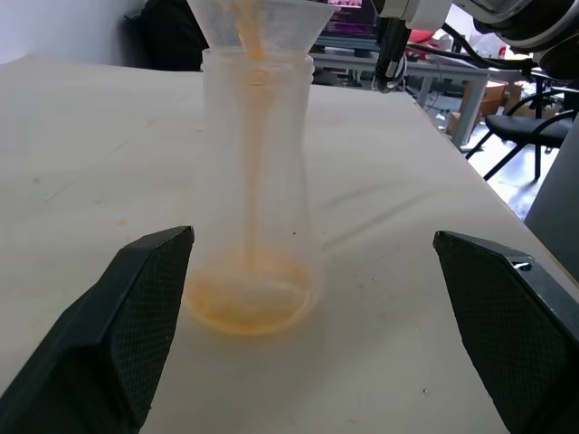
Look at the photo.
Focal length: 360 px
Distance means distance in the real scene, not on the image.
The distance of point 424,193 from point 460,268 is about 28 cm.
The distance of point 498,404 from point 308,305 is about 14 cm.
The distance of point 557,298 from point 132,256 is about 8 cm.
